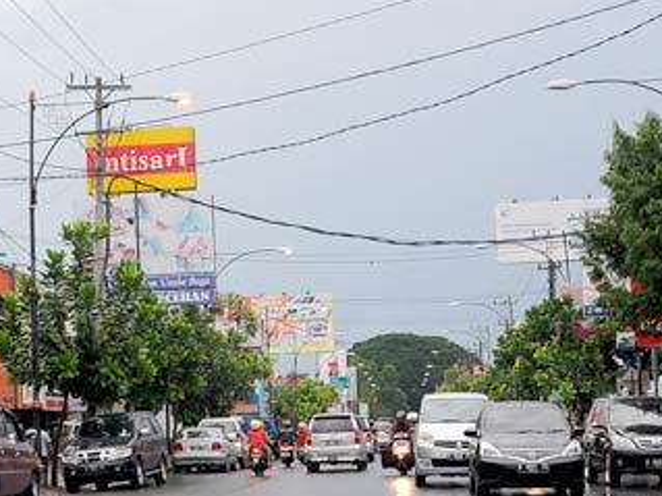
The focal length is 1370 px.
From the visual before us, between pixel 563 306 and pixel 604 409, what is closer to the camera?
pixel 604 409

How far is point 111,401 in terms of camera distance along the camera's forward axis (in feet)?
131

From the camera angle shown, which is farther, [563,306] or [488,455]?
[563,306]

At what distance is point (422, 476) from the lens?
96.8 ft

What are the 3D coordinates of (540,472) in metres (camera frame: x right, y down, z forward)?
(3.34, 3.58, 22.00)

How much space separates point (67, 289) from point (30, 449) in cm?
1570

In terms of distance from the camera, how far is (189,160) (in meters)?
72.6

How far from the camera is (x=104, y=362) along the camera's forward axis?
38.3 m

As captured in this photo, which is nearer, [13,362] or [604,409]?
[604,409]

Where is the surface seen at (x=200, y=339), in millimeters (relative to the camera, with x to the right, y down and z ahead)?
(-5812, 4055, 60552)

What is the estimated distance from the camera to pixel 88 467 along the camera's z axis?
32.2 meters

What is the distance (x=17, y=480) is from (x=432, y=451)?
9962 mm

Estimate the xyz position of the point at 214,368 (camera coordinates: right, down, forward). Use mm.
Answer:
(-5682, 5876, 66593)

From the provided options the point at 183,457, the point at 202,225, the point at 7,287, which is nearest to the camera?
the point at 183,457

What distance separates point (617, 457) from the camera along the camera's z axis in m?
25.5

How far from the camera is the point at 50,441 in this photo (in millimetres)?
37749

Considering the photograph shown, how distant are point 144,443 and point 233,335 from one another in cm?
3976

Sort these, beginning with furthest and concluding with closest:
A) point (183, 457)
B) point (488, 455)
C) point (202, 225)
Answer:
point (202, 225)
point (183, 457)
point (488, 455)

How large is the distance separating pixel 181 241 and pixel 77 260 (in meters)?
39.1

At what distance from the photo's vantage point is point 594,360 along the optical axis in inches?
2322

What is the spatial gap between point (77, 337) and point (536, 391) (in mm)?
36912

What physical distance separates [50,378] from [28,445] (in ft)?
49.9

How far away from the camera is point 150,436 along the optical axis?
34.5 metres
